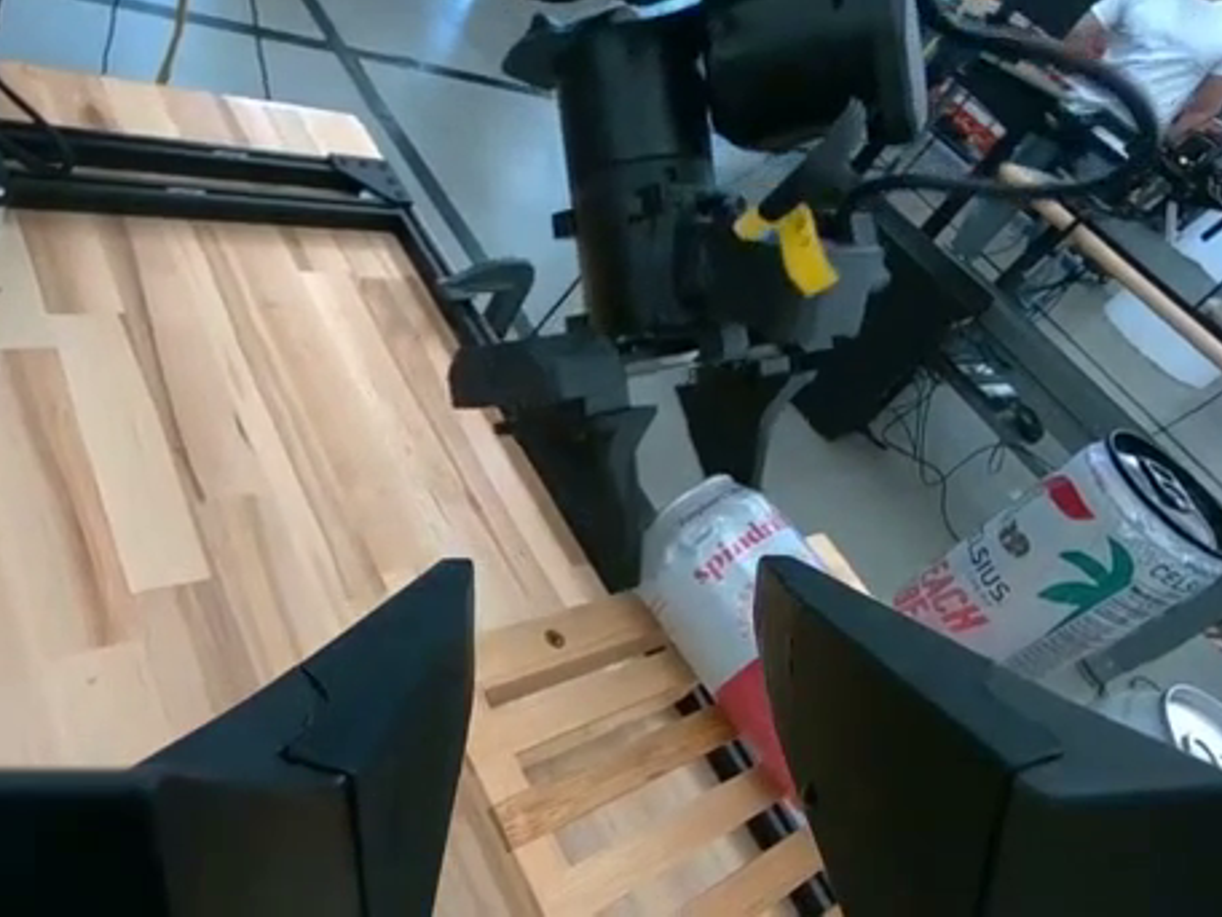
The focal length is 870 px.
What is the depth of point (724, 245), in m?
0.309
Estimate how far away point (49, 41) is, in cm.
215.6
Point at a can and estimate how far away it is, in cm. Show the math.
Position in the image: (1113, 542)
Opposite edges: (1019, 504), (1119, 636)
Apparent span = √((1119 − 1019)² + (636 − 504)²) = 166 px
Real span ≈ 5.4 cm
Distance = focal length × real span ÷ apparent span = 870 × 5.4 ÷ 166 = 28.3 cm
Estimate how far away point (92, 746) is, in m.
0.384
